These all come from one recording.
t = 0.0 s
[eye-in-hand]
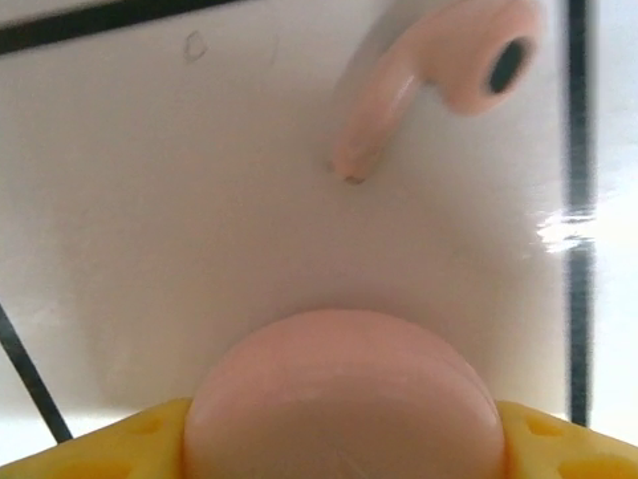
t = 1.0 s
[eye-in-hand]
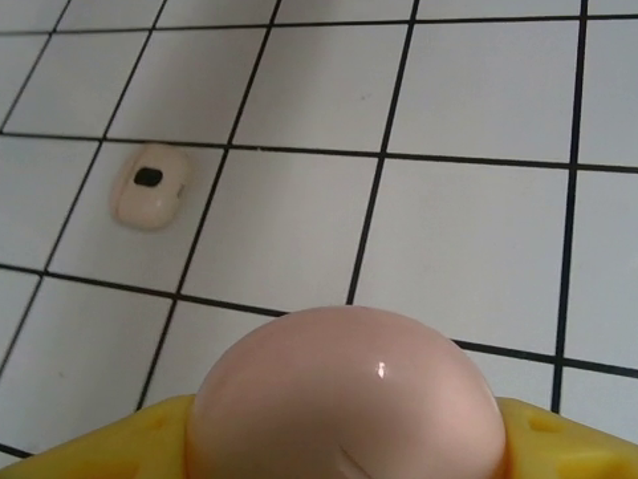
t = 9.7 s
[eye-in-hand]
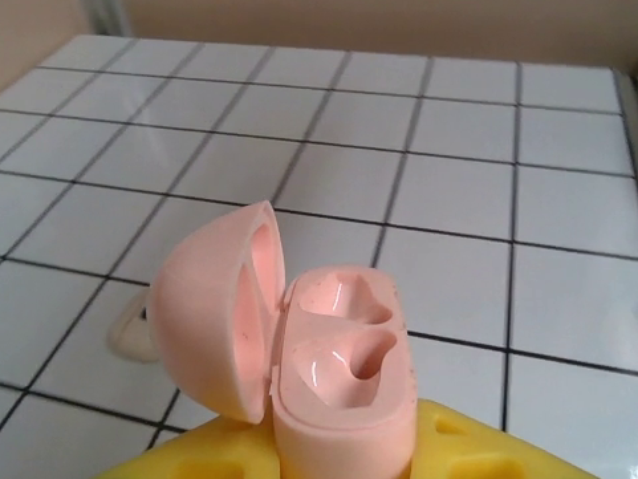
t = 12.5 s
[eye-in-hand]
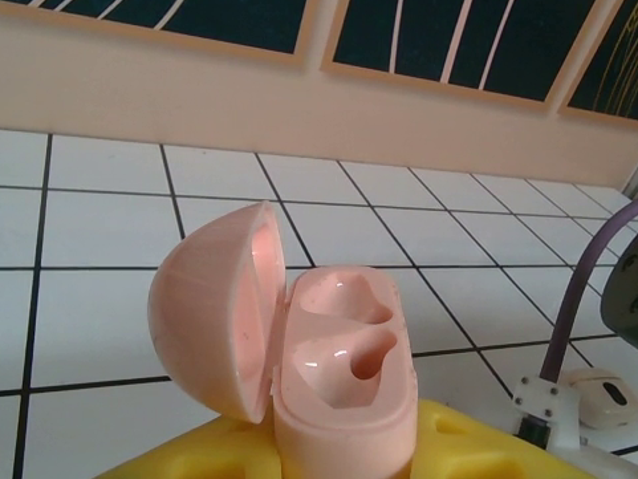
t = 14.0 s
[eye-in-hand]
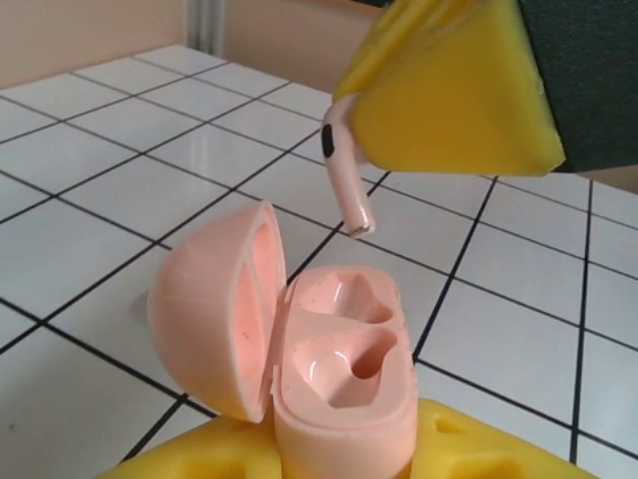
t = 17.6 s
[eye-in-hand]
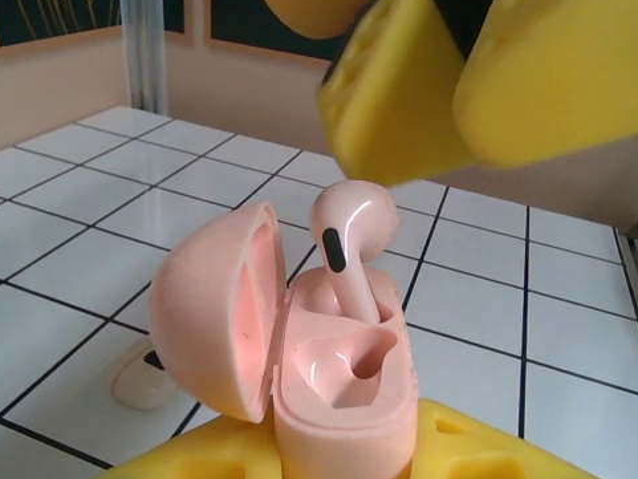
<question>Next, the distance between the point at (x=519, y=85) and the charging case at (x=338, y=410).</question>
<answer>Around 2.3 in</answer>
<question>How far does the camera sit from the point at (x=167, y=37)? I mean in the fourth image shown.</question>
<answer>Around 18.8 in</answer>
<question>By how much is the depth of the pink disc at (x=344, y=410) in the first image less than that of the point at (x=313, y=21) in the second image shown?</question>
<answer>11.4 in</answer>
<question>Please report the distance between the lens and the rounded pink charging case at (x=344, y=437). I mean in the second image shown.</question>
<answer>Around 2.6 in</answer>
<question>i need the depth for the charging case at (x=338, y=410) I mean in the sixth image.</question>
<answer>Around 2.7 in</answer>
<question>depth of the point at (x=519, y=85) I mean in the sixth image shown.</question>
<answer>Around 3.3 in</answer>
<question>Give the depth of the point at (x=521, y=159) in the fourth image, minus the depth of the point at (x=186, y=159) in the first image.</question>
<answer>25.3 in</answer>
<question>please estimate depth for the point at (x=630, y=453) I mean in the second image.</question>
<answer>Around 2.7 in</answer>
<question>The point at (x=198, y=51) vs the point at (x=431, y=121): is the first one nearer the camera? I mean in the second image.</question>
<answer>No</answer>
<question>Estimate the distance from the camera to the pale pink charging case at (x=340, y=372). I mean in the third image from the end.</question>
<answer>Around 3.2 in</answer>
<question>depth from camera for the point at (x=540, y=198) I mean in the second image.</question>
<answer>Around 10.3 in</answer>
